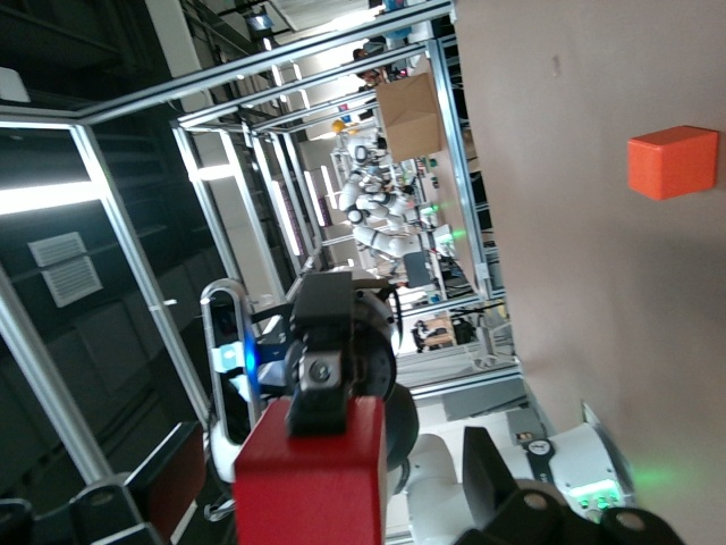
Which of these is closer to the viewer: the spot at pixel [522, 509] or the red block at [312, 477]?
It looks like the spot at pixel [522, 509] is nearer.
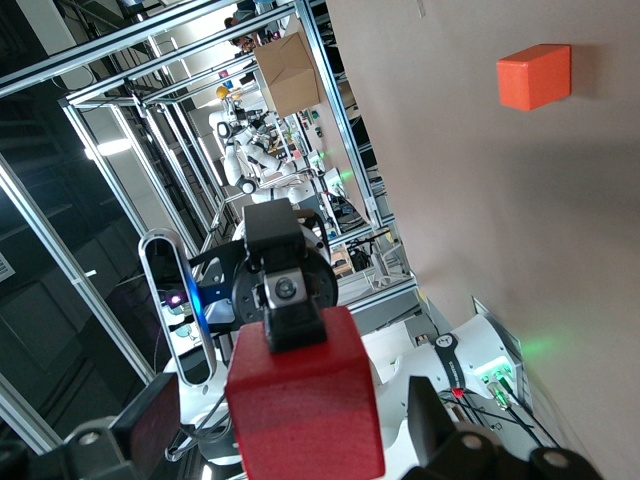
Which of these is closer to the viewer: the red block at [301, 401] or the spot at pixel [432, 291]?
It looks like the red block at [301, 401] is nearer.
